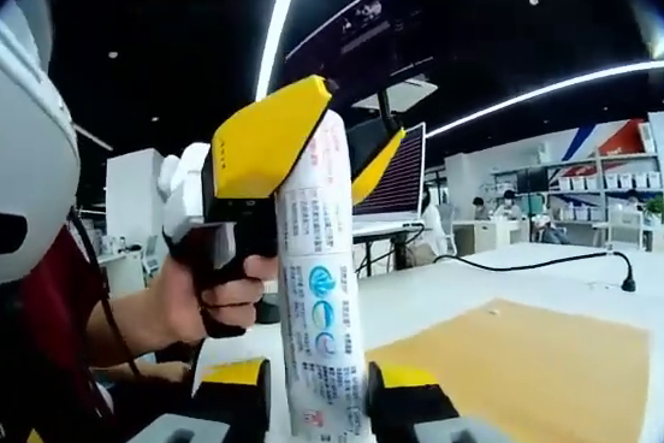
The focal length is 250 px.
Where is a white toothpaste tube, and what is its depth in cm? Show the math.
Location: (326, 378)
Opposite edges: (279, 283), (355, 278)
Span in pixels = sqrt((355 - 279)**2 + (283 - 278)**2) = 76 px
Actual span ~ 2.9 cm
Distance = focal length * actual span / span in pixels = 250 * 2.9 / 76 = 9.5 cm
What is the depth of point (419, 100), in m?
2.90
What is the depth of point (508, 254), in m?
0.65
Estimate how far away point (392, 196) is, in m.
0.64
